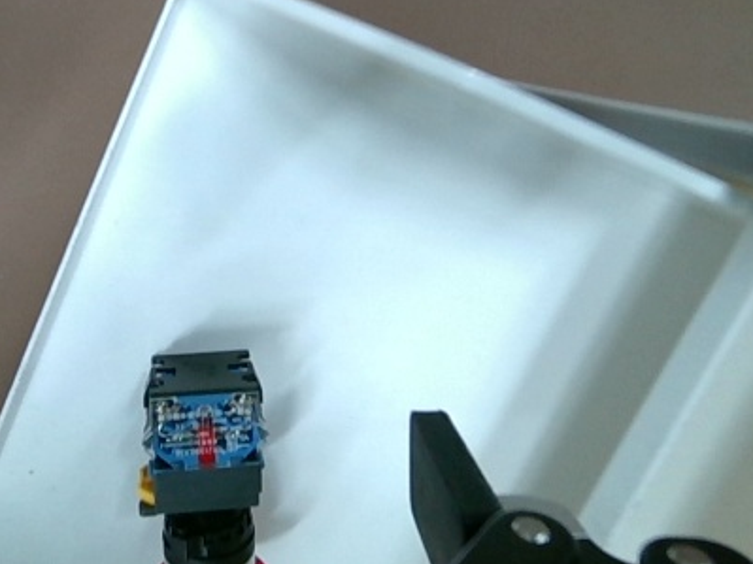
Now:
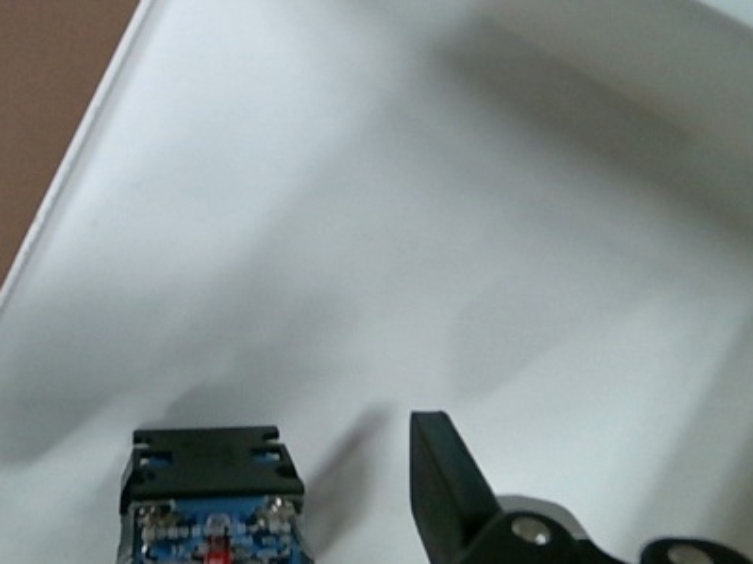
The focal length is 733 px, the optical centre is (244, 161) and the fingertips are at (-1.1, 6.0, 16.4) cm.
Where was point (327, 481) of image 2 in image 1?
[285, 385]
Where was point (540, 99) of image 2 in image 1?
[423, 121]
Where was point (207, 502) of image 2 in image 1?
[197, 397]
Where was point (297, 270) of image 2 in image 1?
[255, 246]
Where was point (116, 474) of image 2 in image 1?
[141, 382]
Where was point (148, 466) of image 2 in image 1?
[160, 377]
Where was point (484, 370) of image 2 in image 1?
[391, 307]
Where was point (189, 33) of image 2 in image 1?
[172, 91]
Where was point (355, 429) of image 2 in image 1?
[302, 349]
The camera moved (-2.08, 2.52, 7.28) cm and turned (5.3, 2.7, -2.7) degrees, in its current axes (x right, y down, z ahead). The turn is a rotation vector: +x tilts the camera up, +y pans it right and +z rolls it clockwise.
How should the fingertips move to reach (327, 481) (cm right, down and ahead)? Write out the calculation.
Same point in image 1: (285, 385)
Lens distortion: small
Without the rotation = (285, 385) rotated by (-5.3, -2.7, 2.7) degrees = (239, 462)
Shift in x = 239 - 327 = -88 px
Pixels from centre = 239 - 244 = -5 px
Depth = (focal length * move right - pixels from centre * move ahead) / shift = (733 * (-2.08) - (-5) * 7.28) / (-88) = (-1524.64 - (-36.4)) / (-88) = -1488.24 / (-88) = 16.9 cm
Right of the camera = (x - centre x) * depth / focal length = (327 - 244) * 16.9 / 733 = 1.9 cm
Down from the camera = (y - centre y) * depth / focal length = (481 - 161) * 16.9 / 733 = 7.4 cm
From the fingertips = (right, down, depth) - fingertips = (1.9, 7.4, 16.9) - (-1.1, 6.0, 16.4) = (3.0, 1.4, 0.5) cm
Between the fingers? maybe
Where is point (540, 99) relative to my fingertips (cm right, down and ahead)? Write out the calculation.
Same point in image 1: (423, 121)
Lens distortion: small
Without the rotation = (423, 121) rotated by (-5.3, -2.7, 2.7) degrees = (387, 196)
Shift in x = 387 - 540 = -153 px
Pixels from centre = 387 - 244 = 143 px
Depth = (focal length * move right - pixels from centre * move ahead) / shift = (733 * (-2.08) - 143 * 7.28) / (-153) = (-1524.64 - 1041.04) / (-153) = -2565.68 / (-153) = 16.8 cm
Right of the camera = (x - centre x) * depth / focal length = (540 - 244) * 16.8 / 733 = 6.8 cm
Down from the camera = (y - centre y) * depth / focal length = (99 - 161) * 16.8 / 733 = -1.4 cm
From the fingertips = (right, down, depth) - fingertips = (6.8, -1.4, 16.8) - (-1.1, 6.0, 16.4) = (7.9, -7.4, 0.4) cm
Between the fingers? no
